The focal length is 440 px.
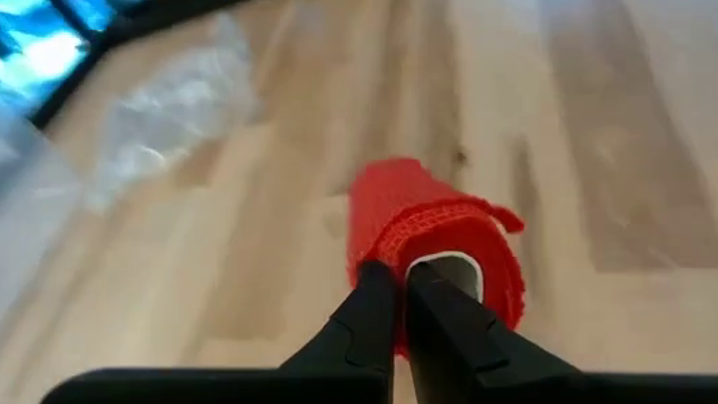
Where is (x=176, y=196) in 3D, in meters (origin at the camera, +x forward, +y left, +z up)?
(0.305, 0.129, 0.004)

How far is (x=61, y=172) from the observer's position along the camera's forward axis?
34.6cm

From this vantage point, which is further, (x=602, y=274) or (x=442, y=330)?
(x=602, y=274)

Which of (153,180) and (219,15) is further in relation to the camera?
(219,15)

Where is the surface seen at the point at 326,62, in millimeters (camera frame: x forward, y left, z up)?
(342, 25, 108)

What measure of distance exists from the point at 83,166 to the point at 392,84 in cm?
28.9

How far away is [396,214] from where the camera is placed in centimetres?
11.0

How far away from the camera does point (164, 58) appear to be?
1.559 feet

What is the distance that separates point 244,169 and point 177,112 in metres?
0.114

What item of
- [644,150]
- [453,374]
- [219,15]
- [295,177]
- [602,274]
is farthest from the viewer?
[219,15]

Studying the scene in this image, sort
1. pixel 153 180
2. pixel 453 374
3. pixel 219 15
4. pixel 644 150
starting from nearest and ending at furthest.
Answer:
pixel 453 374 < pixel 644 150 < pixel 153 180 < pixel 219 15

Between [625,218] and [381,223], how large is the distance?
0.125 meters

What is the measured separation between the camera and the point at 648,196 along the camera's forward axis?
0.593ft

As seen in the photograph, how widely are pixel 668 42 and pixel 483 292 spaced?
0.648 feet

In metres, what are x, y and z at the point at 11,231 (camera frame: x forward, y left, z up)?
(0.351, 0.288, -0.025)

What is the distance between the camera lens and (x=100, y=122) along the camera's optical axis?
434mm

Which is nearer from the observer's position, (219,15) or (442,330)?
(442,330)

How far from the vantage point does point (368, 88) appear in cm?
30.0

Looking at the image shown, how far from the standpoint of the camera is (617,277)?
0.169 meters

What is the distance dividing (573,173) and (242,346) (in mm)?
176

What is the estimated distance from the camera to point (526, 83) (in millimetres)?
246

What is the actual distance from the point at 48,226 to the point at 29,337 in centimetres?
10.2

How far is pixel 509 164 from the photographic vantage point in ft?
0.714
